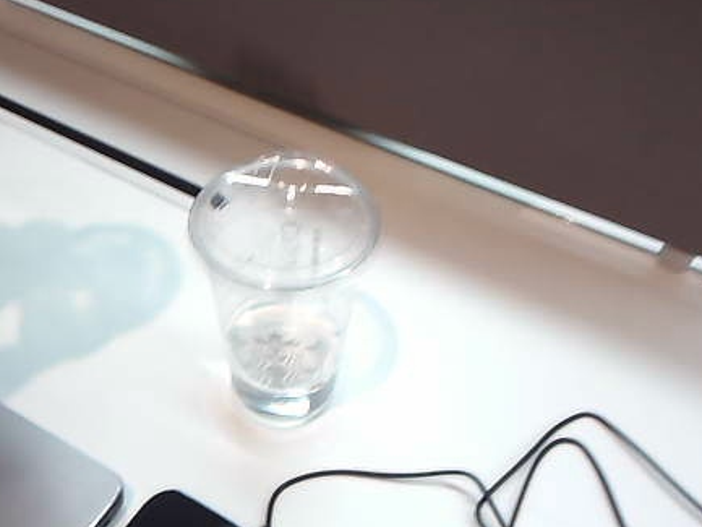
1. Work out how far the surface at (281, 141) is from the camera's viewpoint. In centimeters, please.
64.6 cm from the camera.
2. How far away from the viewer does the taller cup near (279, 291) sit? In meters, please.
That's 0.338 m.
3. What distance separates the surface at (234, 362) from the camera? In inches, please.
Somewhere near 16.4 in.
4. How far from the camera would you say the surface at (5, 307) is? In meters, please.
It's roughly 0.499 m from the lens.
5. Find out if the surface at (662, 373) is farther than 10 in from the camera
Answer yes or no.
yes
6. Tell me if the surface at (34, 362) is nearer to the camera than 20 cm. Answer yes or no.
no
